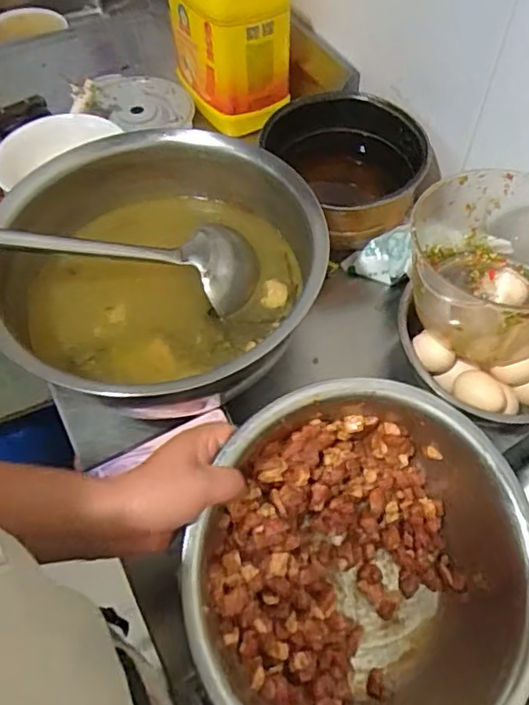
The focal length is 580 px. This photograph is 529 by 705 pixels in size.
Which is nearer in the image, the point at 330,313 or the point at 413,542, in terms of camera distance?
the point at 413,542

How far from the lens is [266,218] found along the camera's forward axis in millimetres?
671

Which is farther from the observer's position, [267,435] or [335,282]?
[335,282]

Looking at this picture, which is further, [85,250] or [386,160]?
[386,160]

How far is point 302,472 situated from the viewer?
52.8cm

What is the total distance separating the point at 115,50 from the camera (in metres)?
1.035

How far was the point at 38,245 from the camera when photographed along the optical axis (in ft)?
1.806

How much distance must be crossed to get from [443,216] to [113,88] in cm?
59.3

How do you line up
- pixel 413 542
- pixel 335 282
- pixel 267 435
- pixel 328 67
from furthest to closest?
pixel 328 67 → pixel 335 282 → pixel 413 542 → pixel 267 435

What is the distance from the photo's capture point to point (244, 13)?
0.715 meters

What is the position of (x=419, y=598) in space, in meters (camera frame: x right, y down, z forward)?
(0.141, 0.218, 0.547)

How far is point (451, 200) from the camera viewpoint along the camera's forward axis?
0.568 m

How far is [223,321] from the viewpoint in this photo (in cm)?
60.1

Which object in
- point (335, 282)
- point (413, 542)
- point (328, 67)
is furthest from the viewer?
point (328, 67)

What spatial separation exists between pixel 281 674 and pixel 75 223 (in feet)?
1.595

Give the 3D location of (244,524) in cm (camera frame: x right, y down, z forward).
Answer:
(-1.4, 14.1, 51.5)

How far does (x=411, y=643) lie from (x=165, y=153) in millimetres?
540

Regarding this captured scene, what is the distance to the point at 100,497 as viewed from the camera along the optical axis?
418 mm

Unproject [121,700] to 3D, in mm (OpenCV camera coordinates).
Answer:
(-64, 158, 300)

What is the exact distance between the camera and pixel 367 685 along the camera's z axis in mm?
521

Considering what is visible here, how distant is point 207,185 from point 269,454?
1.062ft

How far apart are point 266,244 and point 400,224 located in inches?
6.56

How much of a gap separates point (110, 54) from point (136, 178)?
0.539m
